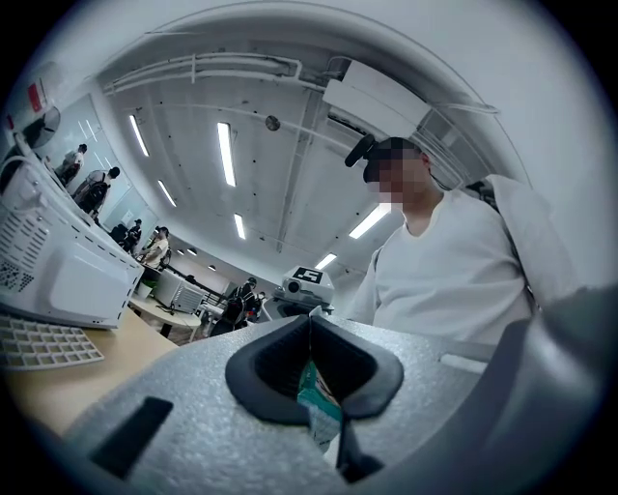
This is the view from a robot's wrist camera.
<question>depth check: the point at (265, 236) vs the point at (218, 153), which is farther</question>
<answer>point at (265, 236)</answer>
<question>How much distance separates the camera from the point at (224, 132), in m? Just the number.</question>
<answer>1.65</answer>
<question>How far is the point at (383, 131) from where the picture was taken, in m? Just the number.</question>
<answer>1.26</answer>
